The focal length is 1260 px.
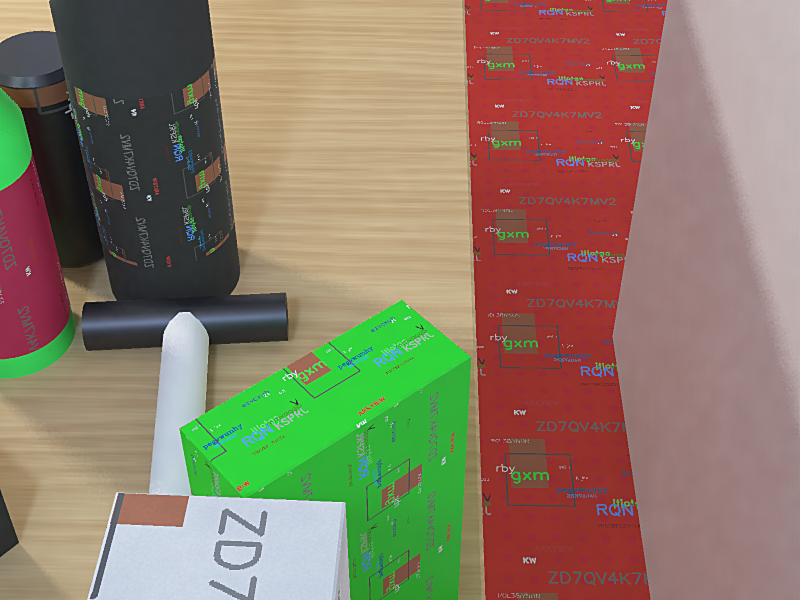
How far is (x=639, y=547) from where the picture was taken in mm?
1403

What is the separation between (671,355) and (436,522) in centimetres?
78.4

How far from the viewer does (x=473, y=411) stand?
0.67m

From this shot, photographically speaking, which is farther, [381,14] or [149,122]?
[381,14]

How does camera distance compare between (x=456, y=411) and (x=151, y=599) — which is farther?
(x=456, y=411)

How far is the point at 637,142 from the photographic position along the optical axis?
1.94 m

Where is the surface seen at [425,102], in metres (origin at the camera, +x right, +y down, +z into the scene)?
(0.018, -0.136, 0.872)

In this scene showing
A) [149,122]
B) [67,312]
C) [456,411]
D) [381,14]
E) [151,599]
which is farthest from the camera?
[381,14]

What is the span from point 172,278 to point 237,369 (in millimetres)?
62

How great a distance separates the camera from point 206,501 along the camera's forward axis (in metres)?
0.35

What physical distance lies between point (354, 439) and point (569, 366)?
1183mm

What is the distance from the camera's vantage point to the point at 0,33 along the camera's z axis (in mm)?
936

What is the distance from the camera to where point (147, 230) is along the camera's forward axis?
2.202 ft

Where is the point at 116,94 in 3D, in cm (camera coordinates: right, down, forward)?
(-13.7, -9.9, 61.2)

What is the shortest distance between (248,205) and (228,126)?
8.6 centimetres

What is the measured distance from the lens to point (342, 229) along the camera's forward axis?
77.4cm

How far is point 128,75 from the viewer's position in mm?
604

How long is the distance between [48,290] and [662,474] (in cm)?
80.0

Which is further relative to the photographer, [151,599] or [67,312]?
[67,312]

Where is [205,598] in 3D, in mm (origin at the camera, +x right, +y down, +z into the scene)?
(-50, 77, 327)

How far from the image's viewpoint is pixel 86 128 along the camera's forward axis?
0.64 m

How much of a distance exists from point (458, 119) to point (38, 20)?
336 millimetres

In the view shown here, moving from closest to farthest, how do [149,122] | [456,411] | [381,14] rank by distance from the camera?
[456,411], [149,122], [381,14]
